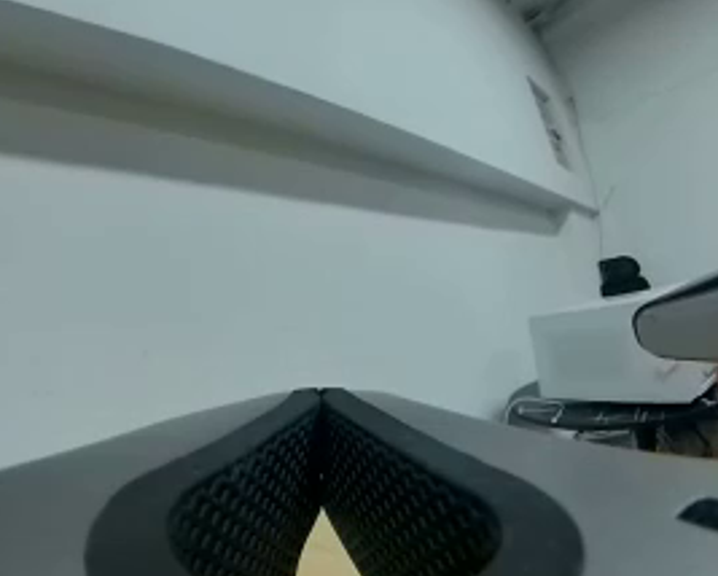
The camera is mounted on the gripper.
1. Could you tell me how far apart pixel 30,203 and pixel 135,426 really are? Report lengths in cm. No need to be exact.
Approximately 37 centimeters.
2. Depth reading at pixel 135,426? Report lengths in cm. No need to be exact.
Approximately 56 centimeters.
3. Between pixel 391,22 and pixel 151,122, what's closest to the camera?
Pixel 151,122.
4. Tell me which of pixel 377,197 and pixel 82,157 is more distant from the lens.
Pixel 377,197.
